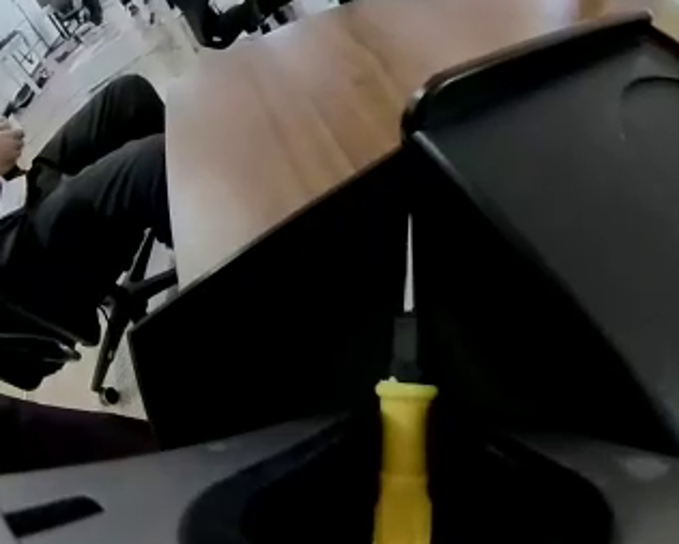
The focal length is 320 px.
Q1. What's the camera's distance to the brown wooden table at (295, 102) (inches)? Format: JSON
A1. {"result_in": 9.3}

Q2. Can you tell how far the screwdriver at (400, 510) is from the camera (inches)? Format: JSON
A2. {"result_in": 3.5}

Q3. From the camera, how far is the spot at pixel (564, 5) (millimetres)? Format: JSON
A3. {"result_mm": 229}

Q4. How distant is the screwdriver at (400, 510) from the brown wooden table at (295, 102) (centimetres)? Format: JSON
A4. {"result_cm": 25.7}

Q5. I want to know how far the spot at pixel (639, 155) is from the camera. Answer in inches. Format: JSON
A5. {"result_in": 2.8}

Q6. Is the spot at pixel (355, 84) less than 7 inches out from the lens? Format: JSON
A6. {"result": false}

